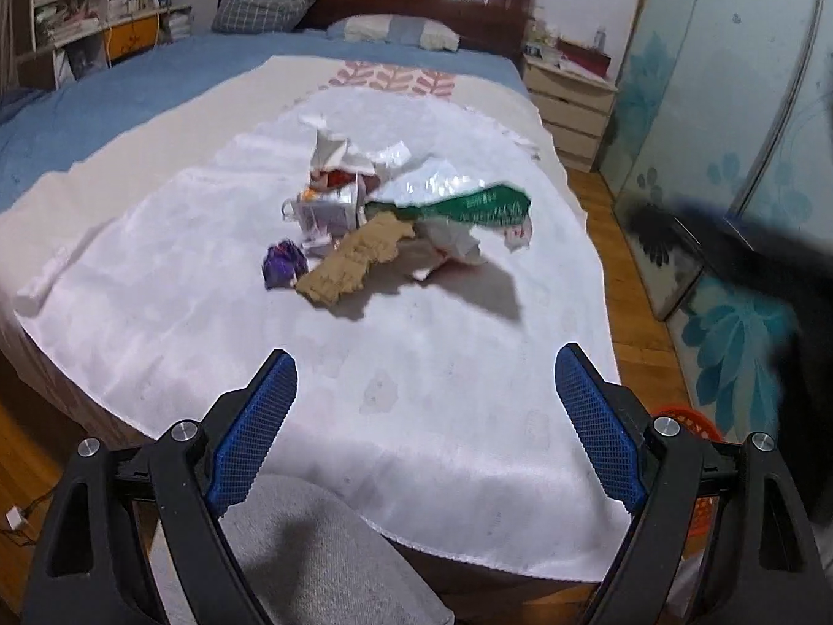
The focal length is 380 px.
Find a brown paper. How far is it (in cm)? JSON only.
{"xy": [357, 266], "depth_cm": 28.9}
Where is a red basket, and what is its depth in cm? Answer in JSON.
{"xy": [694, 419], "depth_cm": 56.6}
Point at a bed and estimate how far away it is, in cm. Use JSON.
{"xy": [118, 121], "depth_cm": 65.0}
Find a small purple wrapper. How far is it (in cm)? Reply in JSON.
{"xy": [284, 263], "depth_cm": 30.7}
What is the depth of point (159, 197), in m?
0.412
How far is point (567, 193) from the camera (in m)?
0.630
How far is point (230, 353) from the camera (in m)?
0.232
